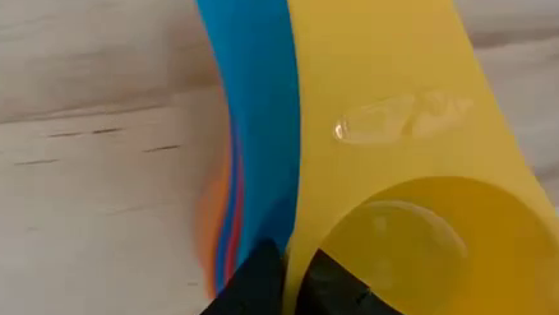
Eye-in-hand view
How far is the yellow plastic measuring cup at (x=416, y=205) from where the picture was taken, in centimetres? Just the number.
13.5
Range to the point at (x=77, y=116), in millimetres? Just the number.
153
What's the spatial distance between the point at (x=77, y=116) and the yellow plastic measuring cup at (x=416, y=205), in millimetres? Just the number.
125
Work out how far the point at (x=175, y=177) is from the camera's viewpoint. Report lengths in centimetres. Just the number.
16.9
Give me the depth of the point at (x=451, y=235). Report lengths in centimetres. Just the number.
13.7
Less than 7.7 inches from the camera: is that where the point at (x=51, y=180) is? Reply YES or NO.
YES
